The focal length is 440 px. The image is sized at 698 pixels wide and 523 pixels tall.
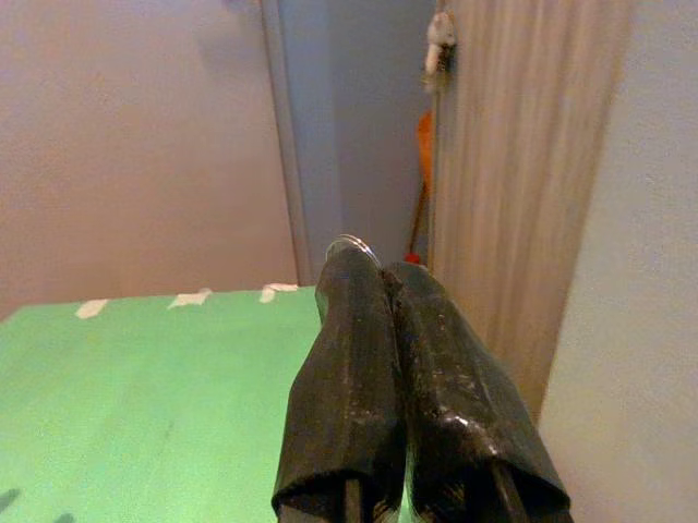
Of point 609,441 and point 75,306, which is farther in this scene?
point 75,306

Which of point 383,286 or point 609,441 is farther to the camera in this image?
point 609,441

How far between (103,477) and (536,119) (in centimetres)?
54.6

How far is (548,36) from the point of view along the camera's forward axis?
445mm

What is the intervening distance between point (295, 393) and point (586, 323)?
0.254 meters

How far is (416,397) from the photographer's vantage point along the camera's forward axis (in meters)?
0.060

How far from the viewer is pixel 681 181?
0.659 feet

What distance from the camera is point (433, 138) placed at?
0.776 meters

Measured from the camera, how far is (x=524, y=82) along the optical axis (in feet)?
1.633

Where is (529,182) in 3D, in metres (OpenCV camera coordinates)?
(0.212, -0.089, 0.521)

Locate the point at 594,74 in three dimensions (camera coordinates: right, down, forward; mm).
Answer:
(220, -165, 394)

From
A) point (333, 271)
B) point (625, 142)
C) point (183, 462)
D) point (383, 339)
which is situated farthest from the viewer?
point (183, 462)

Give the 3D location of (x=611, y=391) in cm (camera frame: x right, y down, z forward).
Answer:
(15.0, 7.8, 25.3)

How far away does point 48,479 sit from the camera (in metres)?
0.367

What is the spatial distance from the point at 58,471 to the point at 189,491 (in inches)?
5.01

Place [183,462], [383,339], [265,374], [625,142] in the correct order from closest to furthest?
[383,339]
[625,142]
[183,462]
[265,374]

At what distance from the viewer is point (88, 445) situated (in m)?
0.394

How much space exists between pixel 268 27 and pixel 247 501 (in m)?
0.813

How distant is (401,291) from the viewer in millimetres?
78

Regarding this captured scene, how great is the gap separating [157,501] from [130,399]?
0.436ft

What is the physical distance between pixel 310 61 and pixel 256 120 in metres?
0.160

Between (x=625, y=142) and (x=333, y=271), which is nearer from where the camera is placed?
(x=333, y=271)

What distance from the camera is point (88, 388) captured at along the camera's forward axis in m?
0.462
